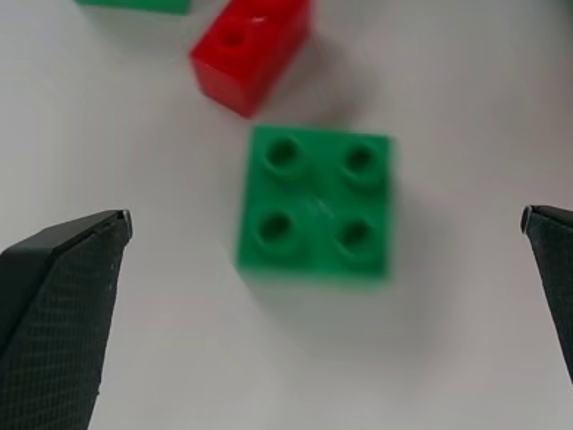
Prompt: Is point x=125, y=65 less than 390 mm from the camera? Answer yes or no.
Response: Yes.

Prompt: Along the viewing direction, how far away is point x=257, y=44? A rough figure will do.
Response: Around 145 mm.

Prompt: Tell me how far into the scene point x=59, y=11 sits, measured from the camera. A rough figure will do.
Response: Around 171 mm.

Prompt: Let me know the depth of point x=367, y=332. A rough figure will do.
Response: Around 141 mm.

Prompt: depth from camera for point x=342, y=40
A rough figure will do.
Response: Around 163 mm.

